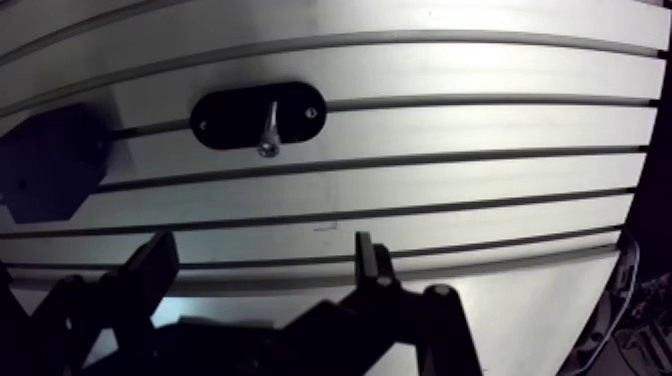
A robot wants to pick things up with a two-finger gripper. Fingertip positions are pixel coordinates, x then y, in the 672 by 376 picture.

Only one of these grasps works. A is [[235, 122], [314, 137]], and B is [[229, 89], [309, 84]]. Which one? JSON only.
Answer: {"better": "A", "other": "misses"}

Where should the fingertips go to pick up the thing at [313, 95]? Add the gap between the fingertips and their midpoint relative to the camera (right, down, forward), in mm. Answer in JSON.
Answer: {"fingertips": [[273, 82], [275, 166]], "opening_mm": 64, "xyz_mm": [-40, -50, 263]}

